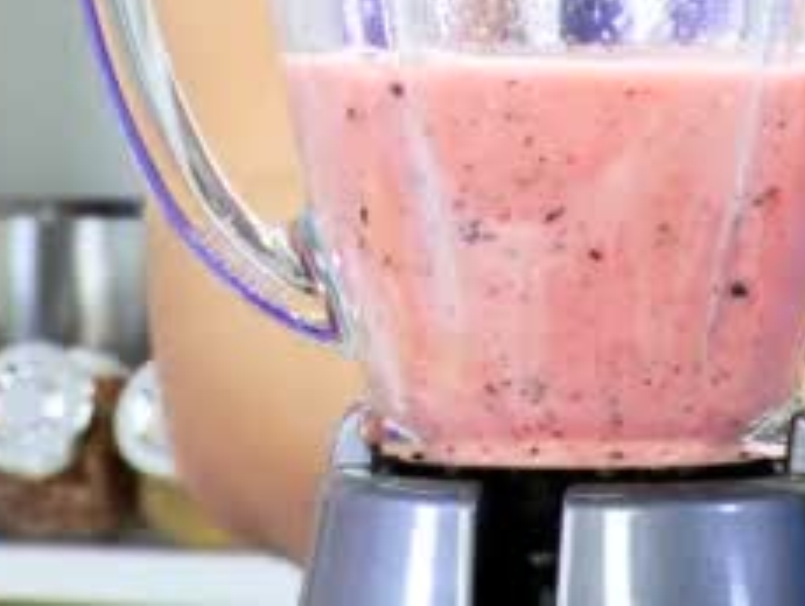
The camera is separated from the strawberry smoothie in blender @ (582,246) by 110 cm.
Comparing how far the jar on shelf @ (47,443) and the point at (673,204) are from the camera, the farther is the jar on shelf @ (47,443).
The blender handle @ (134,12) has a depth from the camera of 112 cm.
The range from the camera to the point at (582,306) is 110 cm.
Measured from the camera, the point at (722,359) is 112 cm away.
